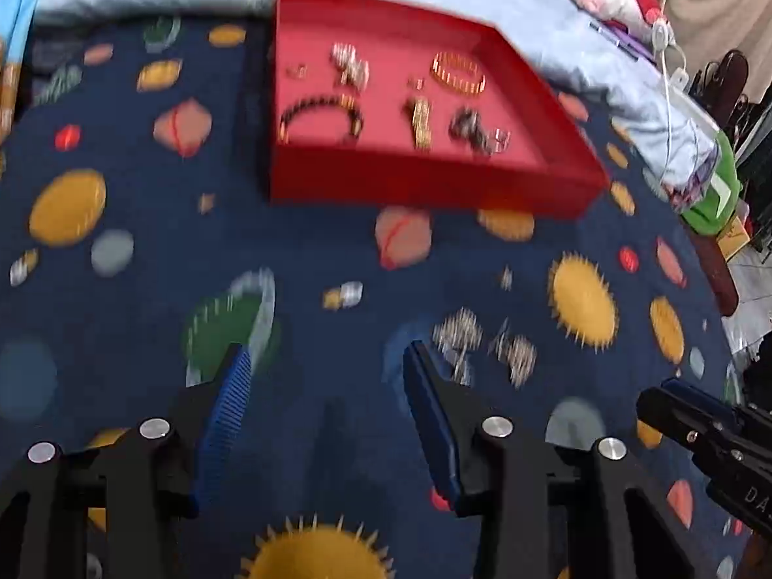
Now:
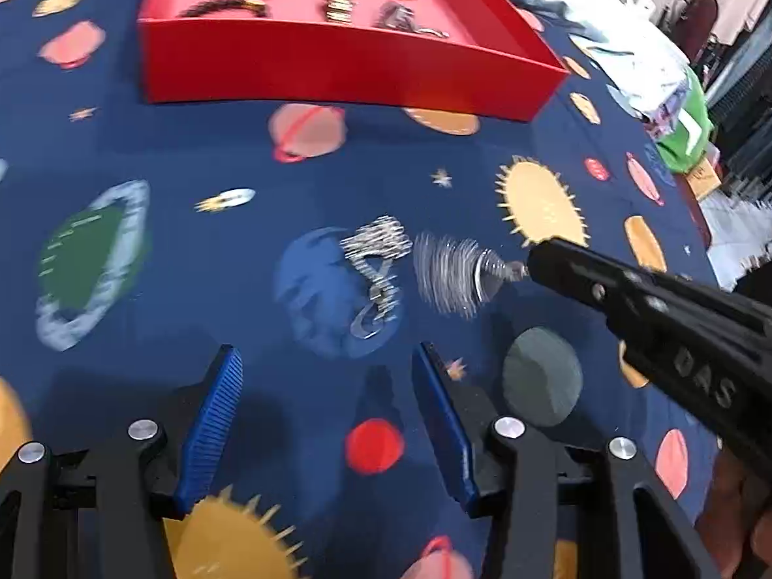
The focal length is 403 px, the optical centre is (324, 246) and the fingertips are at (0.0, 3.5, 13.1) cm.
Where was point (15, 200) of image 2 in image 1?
[151, 279]
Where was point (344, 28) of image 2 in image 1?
[433, 159]
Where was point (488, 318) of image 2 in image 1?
[537, 390]
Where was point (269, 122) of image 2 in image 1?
[374, 231]
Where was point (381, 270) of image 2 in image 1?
[461, 355]
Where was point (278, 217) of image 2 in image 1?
[383, 312]
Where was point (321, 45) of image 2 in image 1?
[415, 171]
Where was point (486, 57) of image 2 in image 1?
[545, 178]
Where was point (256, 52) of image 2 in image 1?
[367, 172]
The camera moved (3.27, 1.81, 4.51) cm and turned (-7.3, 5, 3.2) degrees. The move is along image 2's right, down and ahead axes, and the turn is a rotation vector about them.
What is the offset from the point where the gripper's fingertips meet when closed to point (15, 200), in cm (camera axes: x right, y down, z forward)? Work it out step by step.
In image 1: (151, 279)
Lens distortion: too large to triangulate
Depth by eye: about 13.9 cm
Right of the camera: about -13.7 cm
Down from the camera: about -2.0 cm
From the fingertips = (right, down, depth) - fingertips = (-13.7, -2.0, 13.9) - (0.0, 3.5, 13.1) = (-13.7, -5.5, 0.8) cm
If I closed now, would that point be between the fingertips? no
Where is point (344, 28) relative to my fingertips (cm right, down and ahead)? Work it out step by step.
In image 1: (433, 159)
Lens distortion: too large to triangulate
Depth by eye: about 16.0 cm
Right of the camera: about 0.9 cm
Down from the camera: about -9.7 cm
From the fingertips = (right, down, depth) - fingertips = (0.9, -9.7, 16.0) - (0.0, 3.5, 13.1) = (0.9, -13.2, 2.9) cm
If I closed now, would that point be between the fingertips? no
